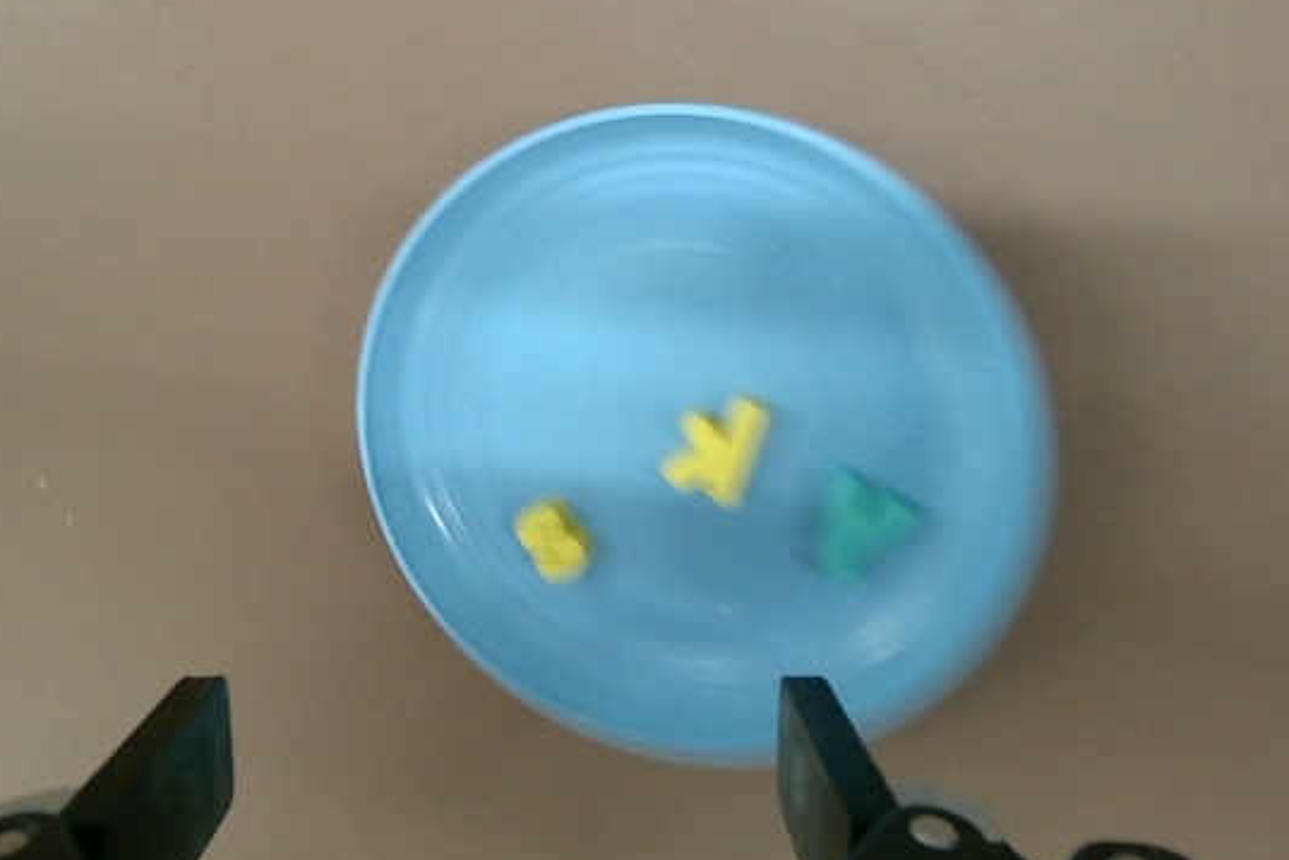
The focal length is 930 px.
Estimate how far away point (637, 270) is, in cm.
27.6
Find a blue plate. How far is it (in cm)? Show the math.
Pixel: (632, 287)
Edge pixels: (705, 106), (705, 757)
Apparent size = 757 - 106 = 651 px
Real size: about 19.7 cm
Distance from the camera = focal length * real size / apparent size = 930 * 19.7 / 651 = 28.1 cm
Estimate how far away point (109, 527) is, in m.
0.367
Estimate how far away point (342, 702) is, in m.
0.357
